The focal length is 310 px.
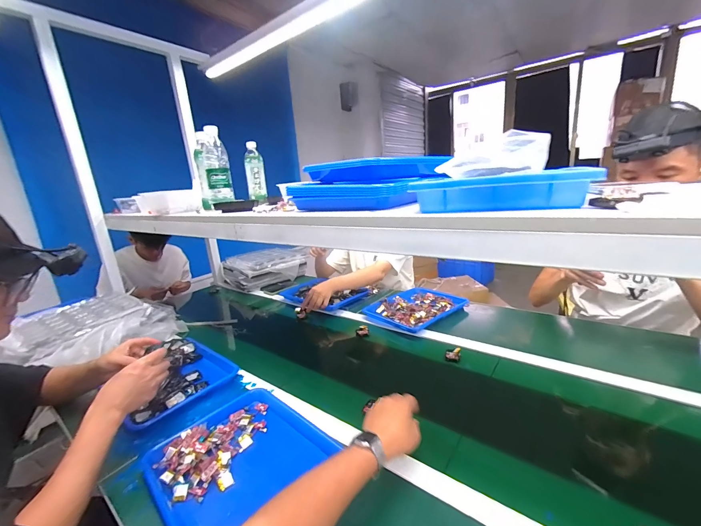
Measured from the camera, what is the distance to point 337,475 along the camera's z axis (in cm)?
38.0

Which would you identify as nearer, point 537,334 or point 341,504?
point 341,504

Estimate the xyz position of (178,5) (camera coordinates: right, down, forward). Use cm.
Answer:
(-63.6, -95.0, 113.0)

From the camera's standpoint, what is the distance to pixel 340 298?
112.8cm

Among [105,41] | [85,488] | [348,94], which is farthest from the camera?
[348,94]

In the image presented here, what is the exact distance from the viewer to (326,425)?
71.4 cm

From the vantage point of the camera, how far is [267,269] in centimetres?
140.3

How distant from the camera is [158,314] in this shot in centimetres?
99.9

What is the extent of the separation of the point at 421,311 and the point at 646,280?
0.604 metres

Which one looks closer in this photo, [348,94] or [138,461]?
[138,461]

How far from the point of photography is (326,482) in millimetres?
370

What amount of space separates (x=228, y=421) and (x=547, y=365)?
73.4cm

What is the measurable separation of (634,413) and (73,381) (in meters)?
1.398

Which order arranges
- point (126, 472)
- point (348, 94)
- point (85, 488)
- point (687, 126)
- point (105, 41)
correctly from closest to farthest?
point (85, 488) → point (126, 472) → point (687, 126) → point (105, 41) → point (348, 94)

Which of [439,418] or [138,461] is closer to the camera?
[138,461]

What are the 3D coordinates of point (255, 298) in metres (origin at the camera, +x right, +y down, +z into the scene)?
(-0.454, 0.170, 1.454)

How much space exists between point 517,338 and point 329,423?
0.576 metres

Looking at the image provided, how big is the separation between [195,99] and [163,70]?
362 millimetres

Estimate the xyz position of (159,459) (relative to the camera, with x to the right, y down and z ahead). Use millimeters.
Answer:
(-342, 353, 549)

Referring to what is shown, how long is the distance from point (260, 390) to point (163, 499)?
9.13 inches

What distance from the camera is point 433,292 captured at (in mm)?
1142

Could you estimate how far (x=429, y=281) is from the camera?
8.505 ft

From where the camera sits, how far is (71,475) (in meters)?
0.468
